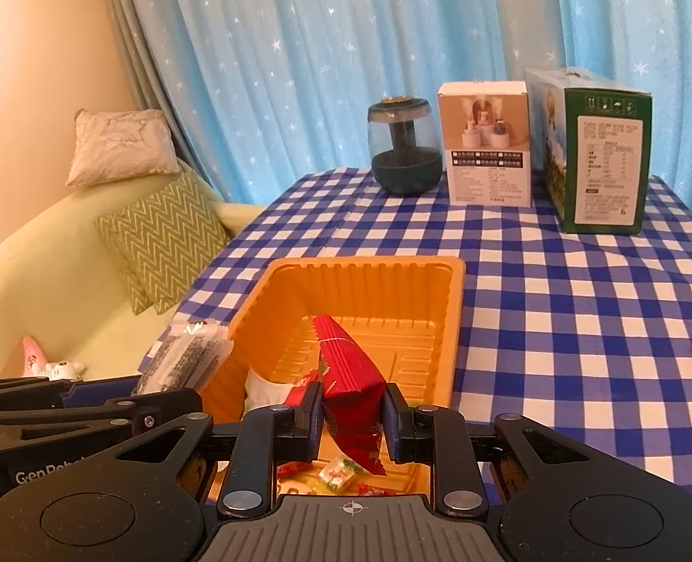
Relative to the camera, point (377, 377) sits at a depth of 12.9 centimetres.
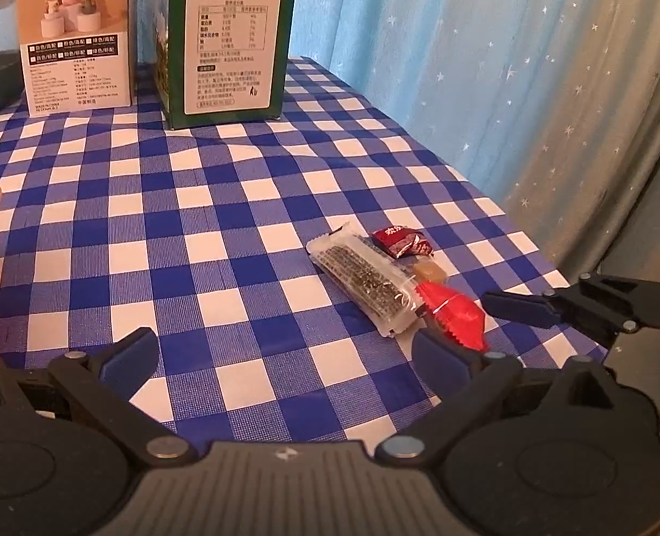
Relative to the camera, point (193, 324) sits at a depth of 22.9 centimetres.
